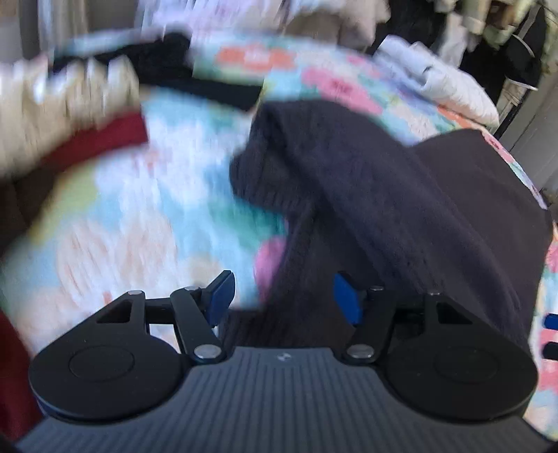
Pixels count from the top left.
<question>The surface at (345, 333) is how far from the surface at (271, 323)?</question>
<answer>0.050 m</answer>
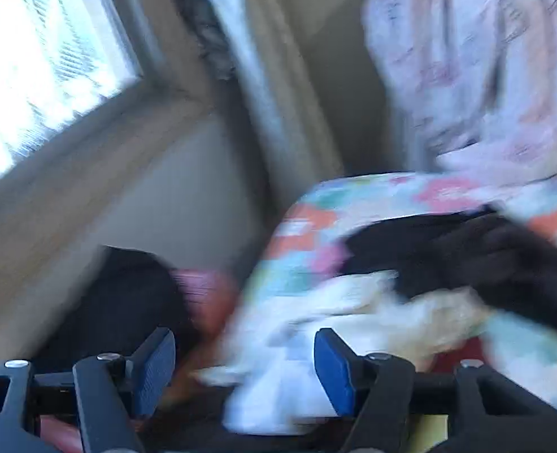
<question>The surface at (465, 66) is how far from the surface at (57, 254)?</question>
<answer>0.982 m</answer>
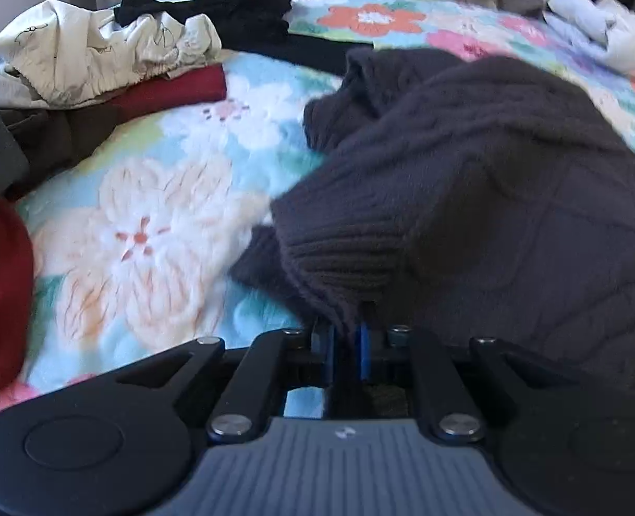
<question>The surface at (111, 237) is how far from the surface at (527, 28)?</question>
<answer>0.793 m</answer>
